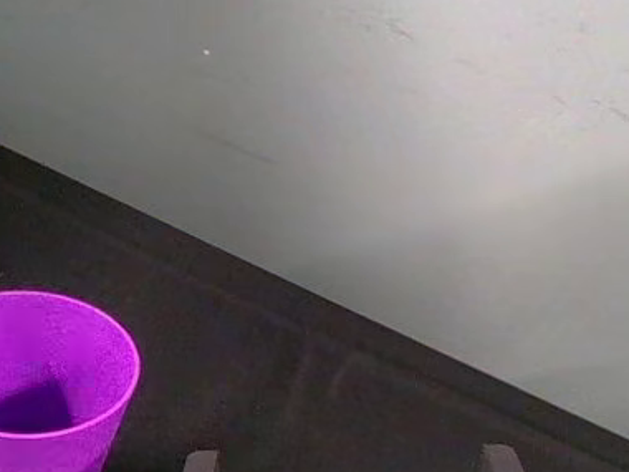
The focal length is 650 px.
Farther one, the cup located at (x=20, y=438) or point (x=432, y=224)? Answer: point (x=432, y=224)
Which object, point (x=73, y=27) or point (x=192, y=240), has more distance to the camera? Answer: point (x=73, y=27)
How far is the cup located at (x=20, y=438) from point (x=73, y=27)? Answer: 69.3 cm
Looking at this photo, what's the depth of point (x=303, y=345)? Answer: 38.7 cm
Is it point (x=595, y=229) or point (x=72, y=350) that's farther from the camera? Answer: point (x=595, y=229)
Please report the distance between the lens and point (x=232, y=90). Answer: 72.5 cm
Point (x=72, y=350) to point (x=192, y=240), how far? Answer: 21.6 cm
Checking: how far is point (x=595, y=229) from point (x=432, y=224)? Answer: 16.4 cm
